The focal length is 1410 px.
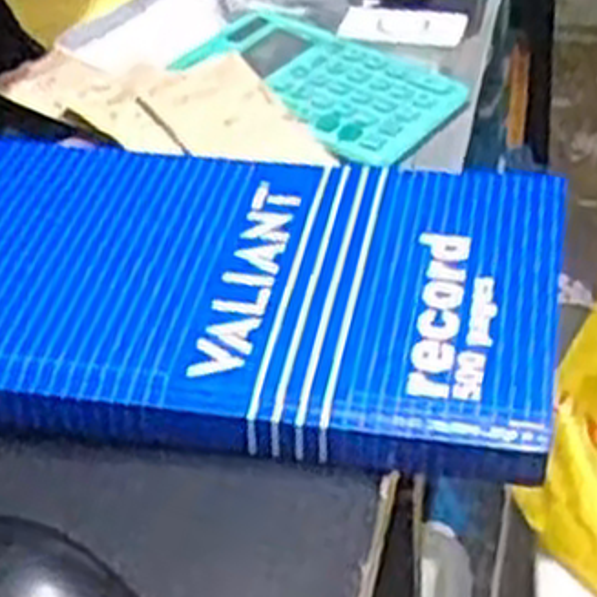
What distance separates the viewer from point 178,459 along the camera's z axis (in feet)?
1.80

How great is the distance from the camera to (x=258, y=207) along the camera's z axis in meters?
0.64

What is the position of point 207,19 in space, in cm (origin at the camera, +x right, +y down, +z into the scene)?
(-5.7, -17.4, 86.8)

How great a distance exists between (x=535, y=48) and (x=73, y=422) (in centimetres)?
119.3

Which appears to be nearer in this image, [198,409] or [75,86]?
[198,409]

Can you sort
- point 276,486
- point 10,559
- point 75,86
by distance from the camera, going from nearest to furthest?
point 10,559 < point 276,486 < point 75,86

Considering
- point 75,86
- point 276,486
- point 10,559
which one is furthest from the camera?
point 75,86

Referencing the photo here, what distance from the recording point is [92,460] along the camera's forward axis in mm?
541

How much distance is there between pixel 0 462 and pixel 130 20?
1.219 feet

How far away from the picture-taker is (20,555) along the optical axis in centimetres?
47.0

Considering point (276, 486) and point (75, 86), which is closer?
point (276, 486)

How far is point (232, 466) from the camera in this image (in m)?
0.54

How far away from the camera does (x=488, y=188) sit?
2.090 feet

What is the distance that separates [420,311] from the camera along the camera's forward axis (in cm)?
57.1

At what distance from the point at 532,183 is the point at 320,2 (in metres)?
0.29

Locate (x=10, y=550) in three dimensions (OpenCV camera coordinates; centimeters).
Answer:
(-9.4, 8.2, 47.0)

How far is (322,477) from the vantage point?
52.9 cm

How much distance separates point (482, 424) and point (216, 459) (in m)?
0.10

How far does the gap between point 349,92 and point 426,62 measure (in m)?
0.06

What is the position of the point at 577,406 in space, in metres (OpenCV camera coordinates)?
(0.165, 0.063, 0.838)

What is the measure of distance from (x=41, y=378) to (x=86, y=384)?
0.74 inches

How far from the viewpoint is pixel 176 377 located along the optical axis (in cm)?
54.8
